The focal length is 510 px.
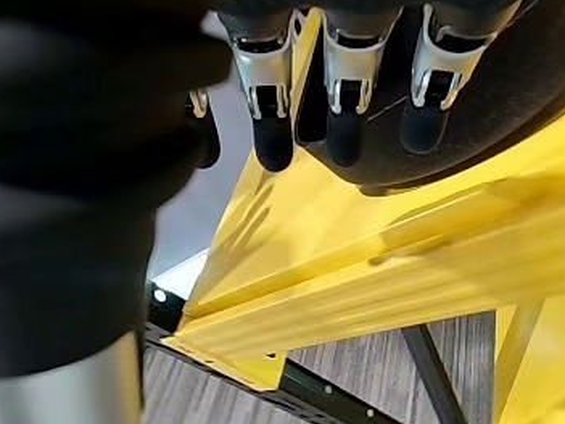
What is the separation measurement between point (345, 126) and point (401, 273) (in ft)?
0.252

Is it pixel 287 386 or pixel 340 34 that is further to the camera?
pixel 287 386

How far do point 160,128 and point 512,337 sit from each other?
0.631 meters

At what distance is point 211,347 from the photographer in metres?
0.336

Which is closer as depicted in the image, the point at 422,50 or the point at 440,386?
the point at 422,50

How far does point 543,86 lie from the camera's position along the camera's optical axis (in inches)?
6.57

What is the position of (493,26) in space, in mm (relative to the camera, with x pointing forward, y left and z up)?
(103, -43, 37)

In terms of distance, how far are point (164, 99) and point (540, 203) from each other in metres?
0.143

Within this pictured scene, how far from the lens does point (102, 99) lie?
51 millimetres

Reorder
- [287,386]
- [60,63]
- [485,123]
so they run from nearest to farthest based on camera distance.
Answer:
[60,63], [485,123], [287,386]

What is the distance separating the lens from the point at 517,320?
0.601m

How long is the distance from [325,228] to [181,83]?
20.1 centimetres

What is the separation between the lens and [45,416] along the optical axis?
62 millimetres

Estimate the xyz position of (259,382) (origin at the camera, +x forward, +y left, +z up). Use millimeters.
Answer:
(376, 17, -129)

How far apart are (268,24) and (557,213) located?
107mm

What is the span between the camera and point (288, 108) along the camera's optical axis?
151mm

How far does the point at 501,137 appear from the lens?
0.184 meters

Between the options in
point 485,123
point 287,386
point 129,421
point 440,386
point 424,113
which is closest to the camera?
point 129,421

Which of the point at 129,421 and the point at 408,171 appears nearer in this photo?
the point at 129,421

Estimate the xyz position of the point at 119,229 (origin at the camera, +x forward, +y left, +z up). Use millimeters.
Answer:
(56, 17, -2)

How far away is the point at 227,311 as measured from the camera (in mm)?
299

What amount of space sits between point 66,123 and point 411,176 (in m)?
0.176

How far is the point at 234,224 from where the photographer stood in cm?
35.6
